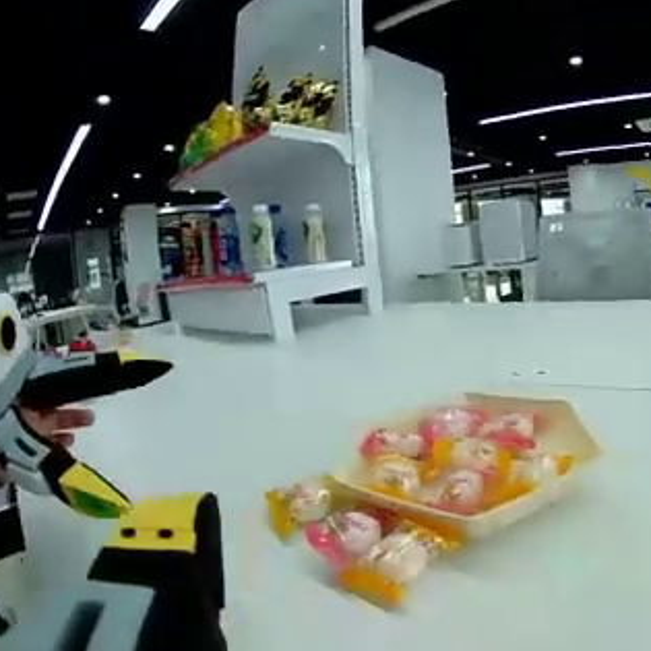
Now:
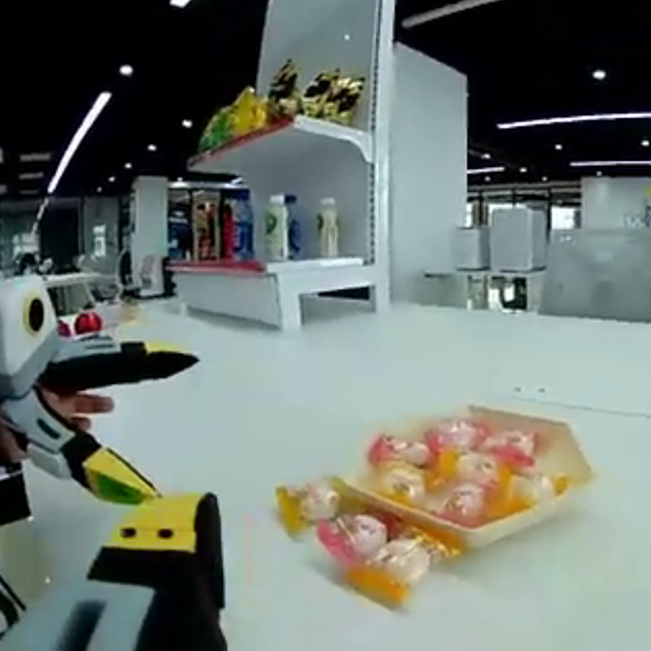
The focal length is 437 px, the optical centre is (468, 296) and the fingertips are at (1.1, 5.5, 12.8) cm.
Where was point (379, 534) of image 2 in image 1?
[372, 530]
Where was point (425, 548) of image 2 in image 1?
[421, 542]
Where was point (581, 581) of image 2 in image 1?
[592, 565]
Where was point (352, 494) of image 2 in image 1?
[343, 491]
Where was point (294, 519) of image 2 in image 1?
[284, 522]
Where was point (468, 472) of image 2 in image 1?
[464, 458]
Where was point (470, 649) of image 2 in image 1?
[474, 648]
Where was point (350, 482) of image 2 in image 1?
[341, 478]
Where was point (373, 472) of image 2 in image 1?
[365, 465]
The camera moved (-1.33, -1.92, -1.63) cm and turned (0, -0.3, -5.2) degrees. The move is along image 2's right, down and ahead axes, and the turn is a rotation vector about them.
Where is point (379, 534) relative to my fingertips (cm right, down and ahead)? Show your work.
Same point in image 1: (372, 530)
Lens distortion: too large to triangulate
Estimated depth ≈ 26.6 cm
Right of the camera ≈ -6.2 cm
Down from the camera ≈ 16.5 cm
From the fingertips = (right, down, depth) - fingertips = (-6.2, 16.5, 26.6) - (1.1, 5.5, 12.8) = (-7.3, 11.0, 13.8) cm
Between the fingers? no
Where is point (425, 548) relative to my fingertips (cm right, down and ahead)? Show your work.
Same point in image 1: (421, 542)
Lens distortion: too large to triangulate
Estimated depth ≈ 25.0 cm
Right of the camera ≈ -2.8 cm
Down from the camera ≈ 16.5 cm
From the fingertips = (right, down, depth) - fingertips = (-2.8, 16.5, 25.0) - (1.1, 5.5, 12.8) = (-3.9, 11.0, 12.2) cm
Between the fingers? no
